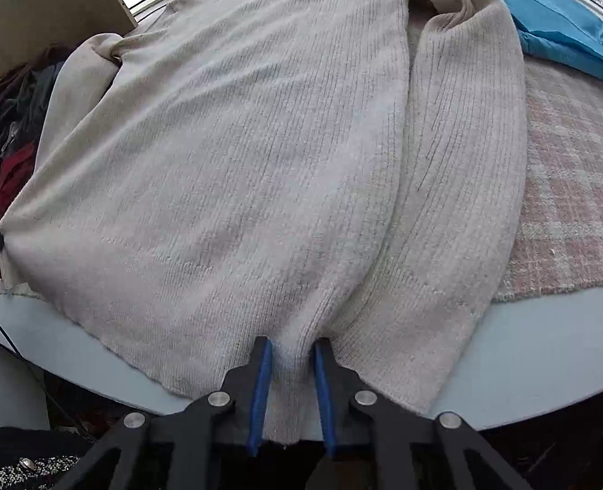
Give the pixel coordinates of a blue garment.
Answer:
[578,27]

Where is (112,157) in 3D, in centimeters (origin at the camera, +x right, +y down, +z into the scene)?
(-14.0, -7.0, 17.1)

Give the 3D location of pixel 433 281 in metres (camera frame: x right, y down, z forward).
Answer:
(0.058, 0.015, 0.114)

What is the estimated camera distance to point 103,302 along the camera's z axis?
0.477 feet

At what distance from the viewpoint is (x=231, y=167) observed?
0.15 m

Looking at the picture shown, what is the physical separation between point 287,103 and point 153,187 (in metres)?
0.10

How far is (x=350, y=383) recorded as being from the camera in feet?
0.27

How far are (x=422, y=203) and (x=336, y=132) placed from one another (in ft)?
0.19

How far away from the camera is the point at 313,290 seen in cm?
11.7

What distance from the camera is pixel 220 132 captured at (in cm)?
15.8

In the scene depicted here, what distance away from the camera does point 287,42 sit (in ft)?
0.55

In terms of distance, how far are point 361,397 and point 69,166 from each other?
0.899ft

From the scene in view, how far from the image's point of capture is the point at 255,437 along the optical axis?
62mm

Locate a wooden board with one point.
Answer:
(43, 18)

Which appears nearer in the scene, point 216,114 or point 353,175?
point 353,175

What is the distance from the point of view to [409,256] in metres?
0.12

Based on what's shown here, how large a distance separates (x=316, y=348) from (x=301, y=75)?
15.6 centimetres

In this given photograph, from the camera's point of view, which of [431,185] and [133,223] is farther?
[133,223]

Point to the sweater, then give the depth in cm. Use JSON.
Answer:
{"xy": [235, 159], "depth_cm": 14.9}
